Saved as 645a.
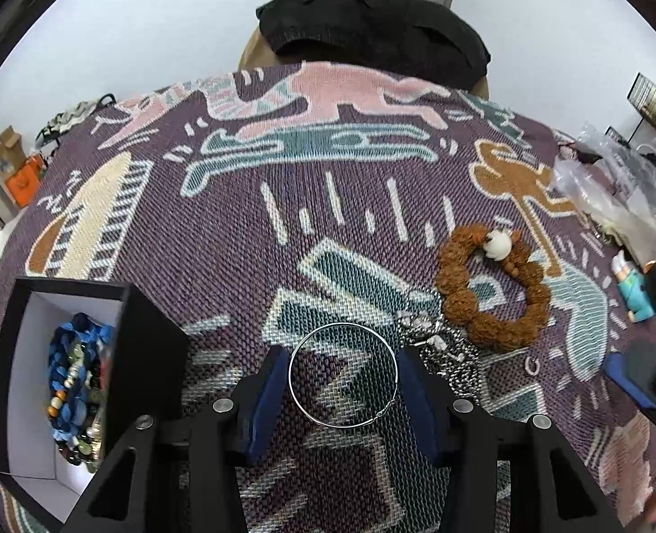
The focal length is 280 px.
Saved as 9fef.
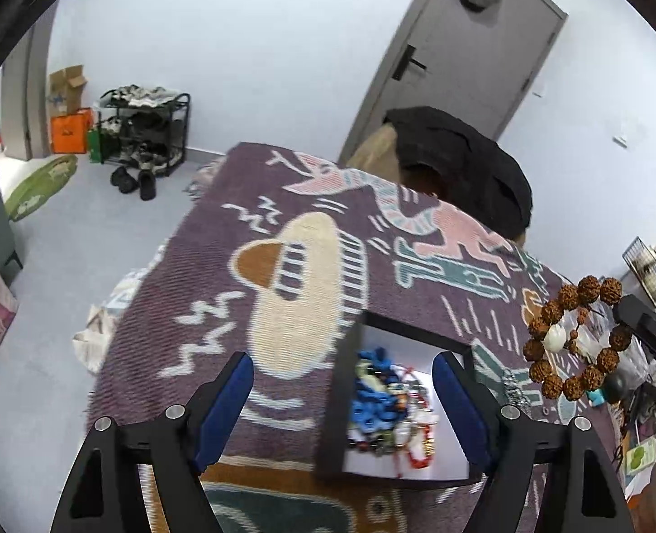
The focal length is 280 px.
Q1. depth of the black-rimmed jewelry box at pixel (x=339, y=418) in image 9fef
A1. 15.4 cm

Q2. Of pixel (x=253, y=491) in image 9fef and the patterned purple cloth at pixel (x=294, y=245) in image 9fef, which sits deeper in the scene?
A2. the patterned purple cloth at pixel (x=294, y=245) in image 9fef

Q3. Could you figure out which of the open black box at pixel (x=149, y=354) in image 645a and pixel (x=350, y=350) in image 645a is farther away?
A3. pixel (x=350, y=350) in image 645a

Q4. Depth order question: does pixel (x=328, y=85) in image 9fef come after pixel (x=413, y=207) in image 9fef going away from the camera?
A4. yes

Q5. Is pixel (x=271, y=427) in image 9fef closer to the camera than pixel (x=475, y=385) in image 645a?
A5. no

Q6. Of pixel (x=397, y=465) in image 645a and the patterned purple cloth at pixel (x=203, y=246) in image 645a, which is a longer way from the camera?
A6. the patterned purple cloth at pixel (x=203, y=246) in image 645a

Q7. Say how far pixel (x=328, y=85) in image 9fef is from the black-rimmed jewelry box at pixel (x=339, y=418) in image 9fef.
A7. 162.8 cm

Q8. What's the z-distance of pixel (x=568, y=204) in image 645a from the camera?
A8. 23.0 cm

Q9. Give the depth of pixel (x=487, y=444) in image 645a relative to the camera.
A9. 5.1 cm

